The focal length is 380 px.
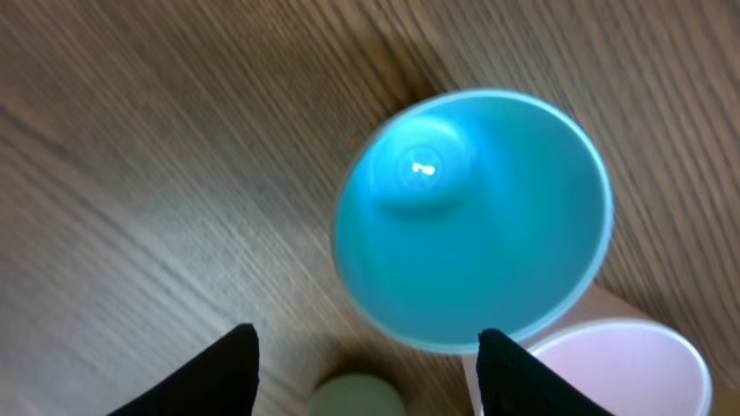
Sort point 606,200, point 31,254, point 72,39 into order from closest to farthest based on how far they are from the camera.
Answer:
point 606,200 → point 72,39 → point 31,254

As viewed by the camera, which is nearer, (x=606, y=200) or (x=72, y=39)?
(x=606, y=200)

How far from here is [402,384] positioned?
22.1 cm

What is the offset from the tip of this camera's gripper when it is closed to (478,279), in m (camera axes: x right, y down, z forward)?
(0.037, -0.010, 0.033)

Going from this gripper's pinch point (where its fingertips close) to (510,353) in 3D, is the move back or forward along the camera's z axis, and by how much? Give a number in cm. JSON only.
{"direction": "back", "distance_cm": 1.7}

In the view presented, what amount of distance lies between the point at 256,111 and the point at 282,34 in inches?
1.37

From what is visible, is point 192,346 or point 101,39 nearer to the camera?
point 101,39

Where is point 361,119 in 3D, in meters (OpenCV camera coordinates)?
(-0.005, -0.041, 0.172)

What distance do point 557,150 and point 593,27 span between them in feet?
0.33

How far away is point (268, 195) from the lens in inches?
7.11

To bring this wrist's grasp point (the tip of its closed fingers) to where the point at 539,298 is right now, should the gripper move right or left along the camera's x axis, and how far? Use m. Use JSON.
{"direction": "right", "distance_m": 0.052}

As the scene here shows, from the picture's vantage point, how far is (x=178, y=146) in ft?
0.56

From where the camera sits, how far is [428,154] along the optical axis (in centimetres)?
17.5

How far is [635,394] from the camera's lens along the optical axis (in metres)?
0.12

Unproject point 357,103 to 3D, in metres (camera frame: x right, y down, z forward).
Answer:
(-0.006, -0.048, 0.169)

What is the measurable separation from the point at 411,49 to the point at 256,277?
0.13m

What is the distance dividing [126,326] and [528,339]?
199mm

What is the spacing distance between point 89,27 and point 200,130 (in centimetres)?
5.8

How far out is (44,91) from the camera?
0.16 meters

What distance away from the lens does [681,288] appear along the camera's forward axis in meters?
0.21

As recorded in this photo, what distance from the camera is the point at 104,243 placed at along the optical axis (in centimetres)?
18.4

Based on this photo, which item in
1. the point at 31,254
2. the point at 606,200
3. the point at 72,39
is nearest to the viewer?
the point at 606,200

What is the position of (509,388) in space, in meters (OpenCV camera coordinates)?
(0.028, 0.036, 0.075)

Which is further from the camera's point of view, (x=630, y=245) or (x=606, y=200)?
(x=630, y=245)

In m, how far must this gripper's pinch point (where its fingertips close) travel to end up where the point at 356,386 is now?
0.13

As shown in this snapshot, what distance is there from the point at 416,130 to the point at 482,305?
0.279ft

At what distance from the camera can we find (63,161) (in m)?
0.17
